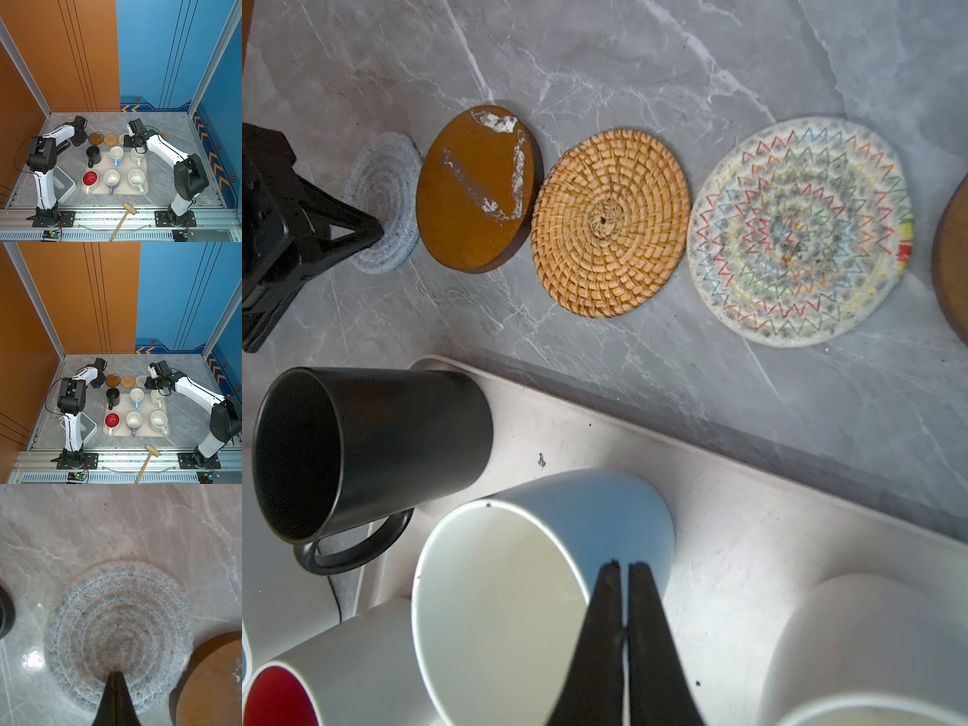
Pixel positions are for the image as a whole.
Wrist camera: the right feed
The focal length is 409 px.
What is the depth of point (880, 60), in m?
0.196
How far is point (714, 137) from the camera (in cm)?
22.8
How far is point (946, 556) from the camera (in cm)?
17.0
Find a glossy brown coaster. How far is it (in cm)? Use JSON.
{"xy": [477, 188], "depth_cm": 28.3}
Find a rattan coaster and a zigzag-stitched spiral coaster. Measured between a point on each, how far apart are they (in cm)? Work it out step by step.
Rattan coaster: at (609, 223), depth ≈ 24.6 cm
Zigzag-stitched spiral coaster: at (800, 231), depth ≈ 20.0 cm
Difference across the image ≈ 9.7 cm
Depth difference = 24.6 - 20.0 = 4.6 cm
Total distance = √(difference across the image² + depth difference²) = √(9.7² + 4.6²) = 10.7 cm
